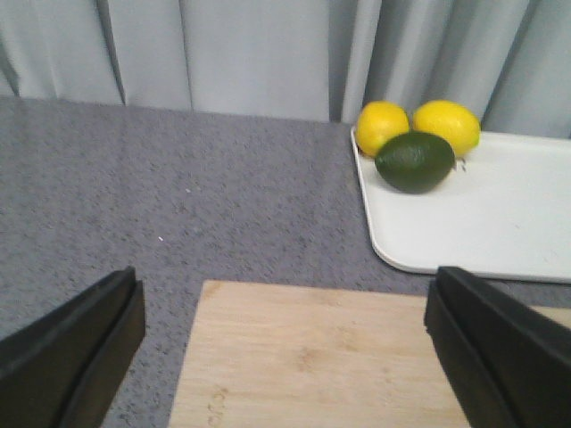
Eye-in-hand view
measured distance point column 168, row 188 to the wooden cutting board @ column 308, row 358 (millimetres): 243
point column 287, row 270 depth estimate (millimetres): 383
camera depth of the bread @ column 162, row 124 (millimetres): No bread in view
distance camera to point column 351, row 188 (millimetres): 491
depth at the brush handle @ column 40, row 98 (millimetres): Not in the image
